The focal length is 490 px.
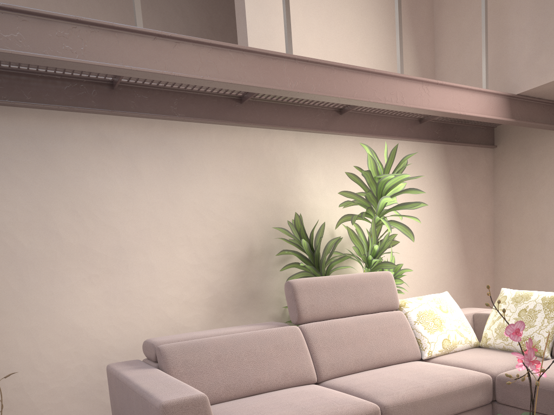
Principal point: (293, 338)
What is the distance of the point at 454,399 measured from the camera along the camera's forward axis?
8.12ft

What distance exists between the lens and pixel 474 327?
11.6 feet

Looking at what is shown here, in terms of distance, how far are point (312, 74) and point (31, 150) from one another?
5.63ft

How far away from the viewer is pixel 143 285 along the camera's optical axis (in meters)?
3.25

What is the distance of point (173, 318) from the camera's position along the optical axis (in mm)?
3374

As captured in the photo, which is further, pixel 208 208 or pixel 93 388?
pixel 208 208

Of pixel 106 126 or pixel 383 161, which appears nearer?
pixel 106 126

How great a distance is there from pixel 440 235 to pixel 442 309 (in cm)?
165

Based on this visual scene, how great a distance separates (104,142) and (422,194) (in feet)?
8.98

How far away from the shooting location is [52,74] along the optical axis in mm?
2838

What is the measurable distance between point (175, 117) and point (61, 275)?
49.6 inches

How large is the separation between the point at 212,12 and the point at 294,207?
9.48ft

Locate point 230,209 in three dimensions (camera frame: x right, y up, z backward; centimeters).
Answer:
(-45, 93, -351)

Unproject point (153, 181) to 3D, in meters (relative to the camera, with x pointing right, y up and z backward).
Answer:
(-0.92, 1.03, -3.22)

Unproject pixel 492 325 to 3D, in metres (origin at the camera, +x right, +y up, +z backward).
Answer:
(1.30, 0.09, -3.22)

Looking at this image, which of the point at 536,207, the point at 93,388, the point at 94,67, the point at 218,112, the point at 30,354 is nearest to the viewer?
the point at 94,67

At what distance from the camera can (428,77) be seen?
4.48 metres

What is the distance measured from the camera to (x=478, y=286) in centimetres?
496

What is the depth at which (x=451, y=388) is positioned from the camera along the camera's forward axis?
2472 mm

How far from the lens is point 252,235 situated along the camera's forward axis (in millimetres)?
3622

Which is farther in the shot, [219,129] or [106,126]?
[219,129]

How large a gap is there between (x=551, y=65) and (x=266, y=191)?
2.29m

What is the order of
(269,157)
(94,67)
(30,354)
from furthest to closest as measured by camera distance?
(269,157)
(30,354)
(94,67)
